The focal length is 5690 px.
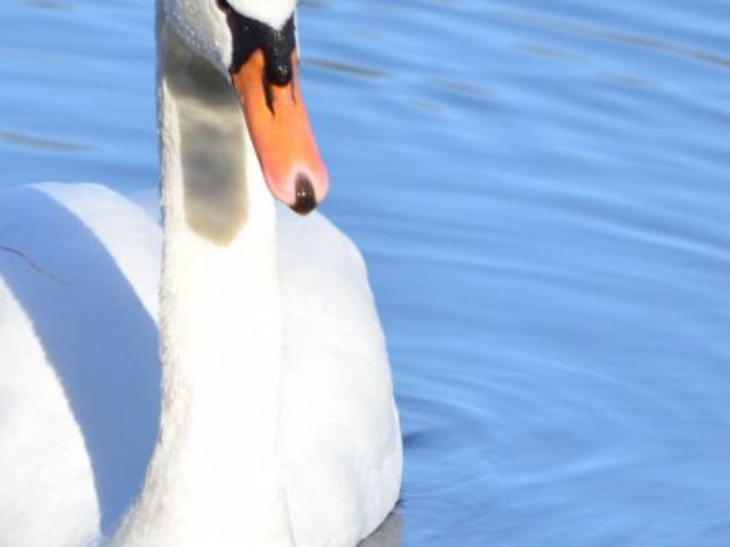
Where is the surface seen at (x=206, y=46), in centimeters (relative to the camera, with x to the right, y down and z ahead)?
(-37, -53, 1341)

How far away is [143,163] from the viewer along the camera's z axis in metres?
22.9

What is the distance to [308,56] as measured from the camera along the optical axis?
82.9 feet

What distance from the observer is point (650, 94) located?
24947 millimetres

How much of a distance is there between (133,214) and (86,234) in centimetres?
58

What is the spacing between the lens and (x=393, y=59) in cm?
2552

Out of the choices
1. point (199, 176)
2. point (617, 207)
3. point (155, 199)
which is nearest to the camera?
point (199, 176)

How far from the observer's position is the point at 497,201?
73.8ft

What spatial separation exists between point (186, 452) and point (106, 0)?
12.3 m

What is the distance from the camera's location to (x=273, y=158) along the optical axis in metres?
12.7

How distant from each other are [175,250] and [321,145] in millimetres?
8985

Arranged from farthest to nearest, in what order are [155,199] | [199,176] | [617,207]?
[617,207]
[155,199]
[199,176]

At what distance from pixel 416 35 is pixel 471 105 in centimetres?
160

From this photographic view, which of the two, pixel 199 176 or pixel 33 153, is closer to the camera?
pixel 199 176

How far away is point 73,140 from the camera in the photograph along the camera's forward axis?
76.8 feet

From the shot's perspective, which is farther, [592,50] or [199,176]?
[592,50]

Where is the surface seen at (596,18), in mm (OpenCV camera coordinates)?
(1078, -1189, 26585)

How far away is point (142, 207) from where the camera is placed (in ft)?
58.6

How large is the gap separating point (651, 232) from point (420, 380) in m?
2.82

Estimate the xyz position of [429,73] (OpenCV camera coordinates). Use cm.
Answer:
(29, -89, 2518)

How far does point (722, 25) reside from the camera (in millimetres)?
26642

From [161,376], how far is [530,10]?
11942mm
